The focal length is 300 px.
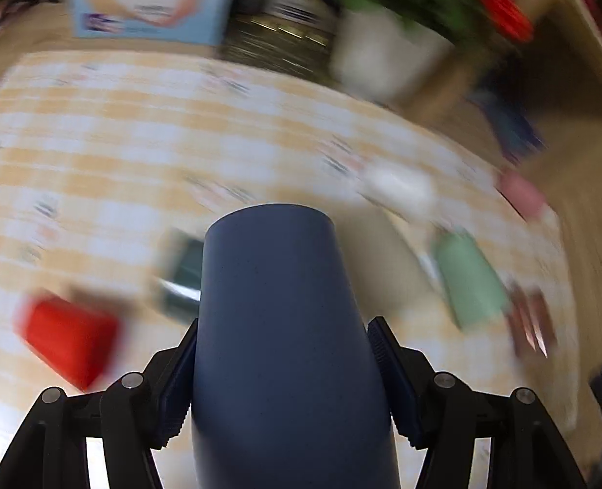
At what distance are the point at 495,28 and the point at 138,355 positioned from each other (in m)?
0.48

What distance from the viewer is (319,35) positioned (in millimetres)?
512

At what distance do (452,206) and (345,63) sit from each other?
0.28 metres

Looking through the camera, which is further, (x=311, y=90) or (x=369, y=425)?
(x=311, y=90)

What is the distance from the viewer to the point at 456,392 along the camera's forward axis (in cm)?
7.0

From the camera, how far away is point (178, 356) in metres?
0.09

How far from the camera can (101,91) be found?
0.27m

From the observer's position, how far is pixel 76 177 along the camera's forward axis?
0.746ft

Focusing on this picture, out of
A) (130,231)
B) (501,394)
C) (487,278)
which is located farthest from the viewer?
(501,394)

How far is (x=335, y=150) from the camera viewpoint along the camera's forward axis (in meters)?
0.35

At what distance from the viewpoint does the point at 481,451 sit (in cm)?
27.1

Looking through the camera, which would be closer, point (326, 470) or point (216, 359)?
point (326, 470)

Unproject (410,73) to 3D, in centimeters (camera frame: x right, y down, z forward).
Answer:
(16.6, -25.2, 37.0)

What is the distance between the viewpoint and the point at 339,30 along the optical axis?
1.334 feet

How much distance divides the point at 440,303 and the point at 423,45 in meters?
0.33

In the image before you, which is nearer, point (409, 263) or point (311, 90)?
point (409, 263)

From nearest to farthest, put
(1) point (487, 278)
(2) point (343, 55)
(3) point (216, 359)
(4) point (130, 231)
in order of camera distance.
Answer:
(3) point (216, 359) → (4) point (130, 231) → (1) point (487, 278) → (2) point (343, 55)

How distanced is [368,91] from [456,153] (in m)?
0.19

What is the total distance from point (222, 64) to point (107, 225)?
0.27m

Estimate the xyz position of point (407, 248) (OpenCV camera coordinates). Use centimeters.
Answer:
(9.4, 0.3, 25.5)

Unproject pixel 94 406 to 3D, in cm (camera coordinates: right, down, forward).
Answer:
(-6.1, 4.9, 6.3)

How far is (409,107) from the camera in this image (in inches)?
17.98

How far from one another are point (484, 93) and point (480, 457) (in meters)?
0.83
